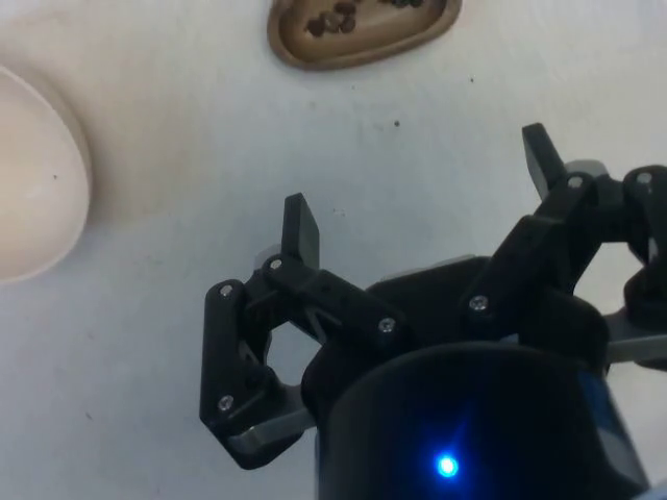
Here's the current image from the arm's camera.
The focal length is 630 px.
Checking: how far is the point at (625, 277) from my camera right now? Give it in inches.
I'd estimate 16.1 inches.
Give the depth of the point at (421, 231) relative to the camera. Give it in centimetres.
It's about 38.6 centimetres away.
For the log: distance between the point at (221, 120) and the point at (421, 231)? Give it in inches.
About 5.3 inches, straight-line.
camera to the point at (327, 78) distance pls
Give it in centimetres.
Its depth is about 33.9 centimetres.
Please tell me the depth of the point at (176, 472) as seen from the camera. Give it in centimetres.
The point at (176, 472) sits about 47.9 centimetres away.
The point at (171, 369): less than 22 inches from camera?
Yep.
